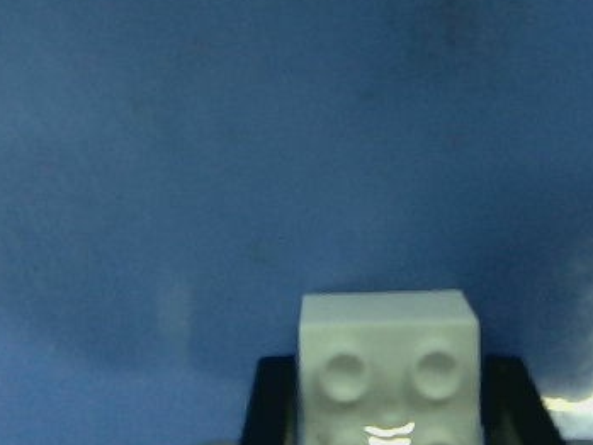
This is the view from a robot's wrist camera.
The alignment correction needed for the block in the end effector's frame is 0.3 cm to the left and 1.6 cm up.
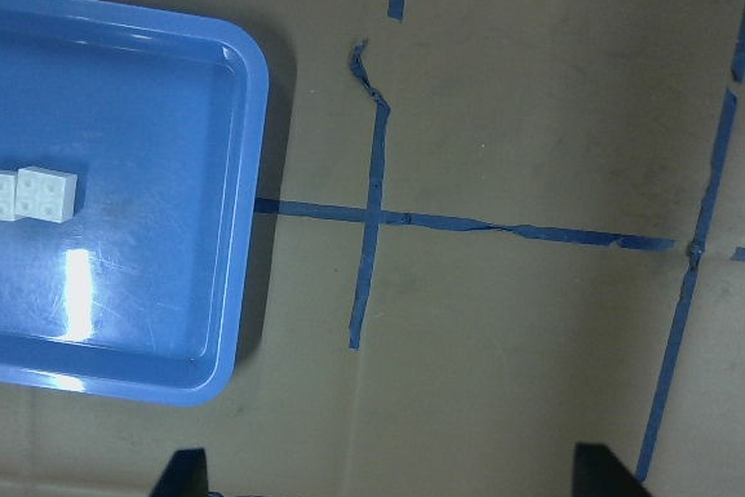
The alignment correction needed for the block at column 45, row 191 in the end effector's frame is 21.3 cm to the left and 6.5 cm up.
